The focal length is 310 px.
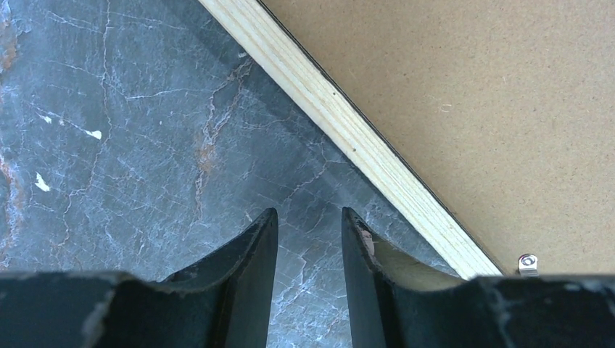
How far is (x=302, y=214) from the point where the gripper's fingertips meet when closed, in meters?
0.011

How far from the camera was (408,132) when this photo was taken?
0.427 feet

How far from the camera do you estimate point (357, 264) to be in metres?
0.095

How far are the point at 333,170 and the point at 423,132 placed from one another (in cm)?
4.4

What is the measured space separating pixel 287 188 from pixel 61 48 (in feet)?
0.392

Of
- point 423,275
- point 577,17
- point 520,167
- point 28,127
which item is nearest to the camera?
point 423,275

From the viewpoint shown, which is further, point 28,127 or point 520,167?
point 28,127

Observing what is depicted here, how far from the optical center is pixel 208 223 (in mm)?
167

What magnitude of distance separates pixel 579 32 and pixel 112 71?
0.620ft

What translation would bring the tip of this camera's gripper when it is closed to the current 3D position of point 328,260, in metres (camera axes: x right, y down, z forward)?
(0.011, 0.028, 0.020)

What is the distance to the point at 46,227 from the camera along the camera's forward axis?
17.8 centimetres

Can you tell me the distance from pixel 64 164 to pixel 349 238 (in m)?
0.153

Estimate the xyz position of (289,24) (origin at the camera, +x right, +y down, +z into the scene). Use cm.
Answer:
(-0.9, -5.8, 12.1)

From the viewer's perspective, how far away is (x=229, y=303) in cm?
6.1

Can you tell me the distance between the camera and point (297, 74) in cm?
11.6

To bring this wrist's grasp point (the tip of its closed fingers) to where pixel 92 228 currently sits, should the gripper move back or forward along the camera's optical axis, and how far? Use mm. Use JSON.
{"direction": "forward", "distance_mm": 26}

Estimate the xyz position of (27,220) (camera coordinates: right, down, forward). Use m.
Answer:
(-0.162, 0.026, 0.177)

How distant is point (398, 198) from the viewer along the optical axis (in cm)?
13.0

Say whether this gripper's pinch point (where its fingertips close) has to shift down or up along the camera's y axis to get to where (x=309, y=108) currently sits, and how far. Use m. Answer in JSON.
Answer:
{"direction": "up", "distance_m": 0.044}

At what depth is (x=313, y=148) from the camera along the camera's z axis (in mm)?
147

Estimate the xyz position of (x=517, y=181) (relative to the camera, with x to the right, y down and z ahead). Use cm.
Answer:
(8.8, 0.3, 13.3)

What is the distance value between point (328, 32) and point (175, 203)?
114 mm

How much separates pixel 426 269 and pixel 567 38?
4.06 inches

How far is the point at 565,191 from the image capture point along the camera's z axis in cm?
13.4

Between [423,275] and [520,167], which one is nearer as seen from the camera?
[423,275]

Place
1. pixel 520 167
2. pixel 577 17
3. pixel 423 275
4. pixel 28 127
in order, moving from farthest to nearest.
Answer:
pixel 28 127 > pixel 520 167 > pixel 577 17 > pixel 423 275

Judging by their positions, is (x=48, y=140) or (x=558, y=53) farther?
(x=48, y=140)
